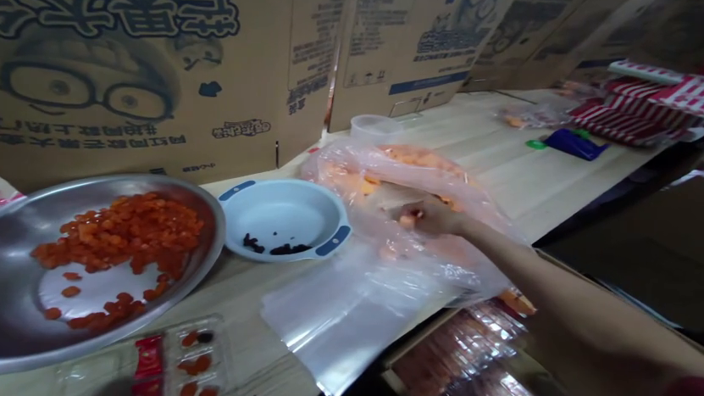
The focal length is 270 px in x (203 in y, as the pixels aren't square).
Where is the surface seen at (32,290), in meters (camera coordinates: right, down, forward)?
(-0.481, 0.187, 0.343)

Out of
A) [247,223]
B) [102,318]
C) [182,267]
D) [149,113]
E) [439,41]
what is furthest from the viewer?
[439,41]

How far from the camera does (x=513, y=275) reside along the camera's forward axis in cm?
38.7

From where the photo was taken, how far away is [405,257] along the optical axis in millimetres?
492

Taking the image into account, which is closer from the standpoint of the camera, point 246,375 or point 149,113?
point 246,375

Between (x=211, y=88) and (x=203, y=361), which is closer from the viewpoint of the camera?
(x=203, y=361)

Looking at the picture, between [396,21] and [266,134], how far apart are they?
521 mm

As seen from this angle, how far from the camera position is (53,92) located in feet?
0.94

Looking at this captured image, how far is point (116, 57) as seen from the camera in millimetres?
293

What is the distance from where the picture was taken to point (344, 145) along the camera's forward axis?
53.6 centimetres

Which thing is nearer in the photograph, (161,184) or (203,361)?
(203,361)

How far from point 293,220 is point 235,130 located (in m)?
0.26

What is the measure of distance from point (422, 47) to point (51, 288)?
1131mm

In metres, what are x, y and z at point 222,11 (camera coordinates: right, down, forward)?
(-0.168, -0.323, 0.312)

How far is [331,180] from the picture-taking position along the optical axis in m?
0.56

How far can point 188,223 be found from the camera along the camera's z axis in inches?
17.87

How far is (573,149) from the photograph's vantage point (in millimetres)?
1003

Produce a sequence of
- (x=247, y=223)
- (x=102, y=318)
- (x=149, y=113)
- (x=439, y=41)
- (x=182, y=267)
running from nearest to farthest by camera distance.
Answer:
(x=102, y=318) → (x=149, y=113) → (x=182, y=267) → (x=247, y=223) → (x=439, y=41)

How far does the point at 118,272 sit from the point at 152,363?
198 millimetres

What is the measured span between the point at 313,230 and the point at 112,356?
14.34 inches

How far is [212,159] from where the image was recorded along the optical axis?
533 millimetres

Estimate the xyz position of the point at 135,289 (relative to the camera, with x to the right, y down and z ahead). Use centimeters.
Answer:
(-34.0, 19.3, 38.4)

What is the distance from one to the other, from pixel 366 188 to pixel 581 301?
1.386 feet
